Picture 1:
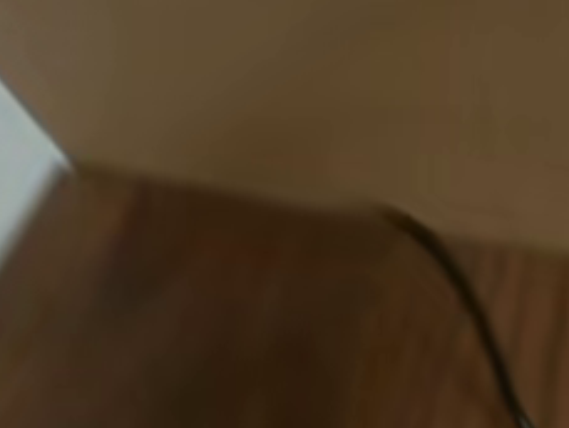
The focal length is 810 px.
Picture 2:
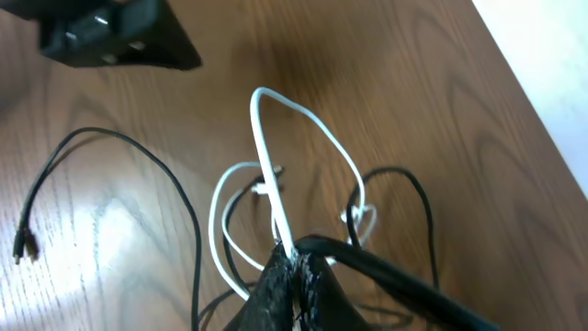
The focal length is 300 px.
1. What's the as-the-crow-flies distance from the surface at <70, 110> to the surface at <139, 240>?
16.8 cm
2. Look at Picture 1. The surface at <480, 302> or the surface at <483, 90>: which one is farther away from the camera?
the surface at <480, 302>
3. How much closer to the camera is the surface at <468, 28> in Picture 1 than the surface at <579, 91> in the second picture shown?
11.4 cm
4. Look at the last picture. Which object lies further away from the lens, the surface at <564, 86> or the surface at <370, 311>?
the surface at <564, 86>
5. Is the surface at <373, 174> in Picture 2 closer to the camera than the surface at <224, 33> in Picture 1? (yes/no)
no
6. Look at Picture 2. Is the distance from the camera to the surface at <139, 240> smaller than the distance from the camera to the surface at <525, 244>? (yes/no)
yes
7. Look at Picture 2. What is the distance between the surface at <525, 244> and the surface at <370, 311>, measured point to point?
23.0 cm
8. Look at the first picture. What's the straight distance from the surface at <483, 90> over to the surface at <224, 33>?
9.8 cm
